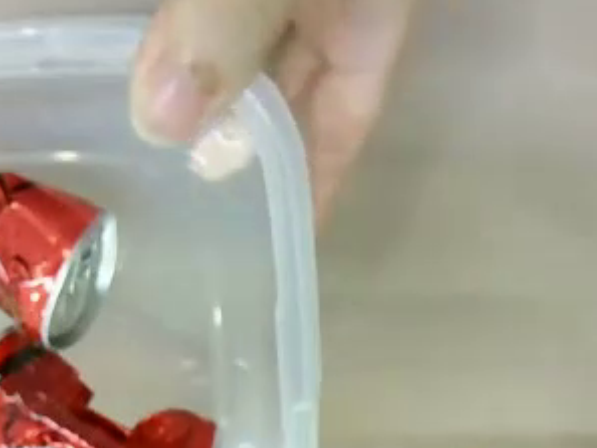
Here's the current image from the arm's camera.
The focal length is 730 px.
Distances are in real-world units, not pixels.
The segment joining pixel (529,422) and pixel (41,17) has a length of 13.5 inches.
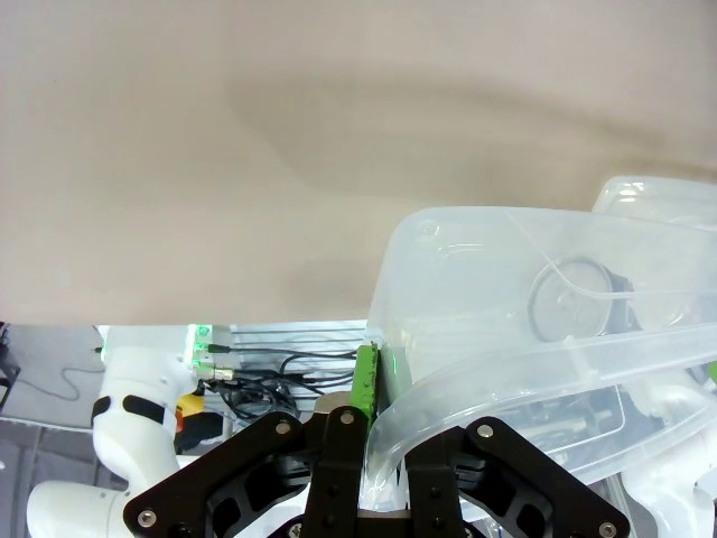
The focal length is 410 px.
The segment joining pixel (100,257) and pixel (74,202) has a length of 2.5 inches.
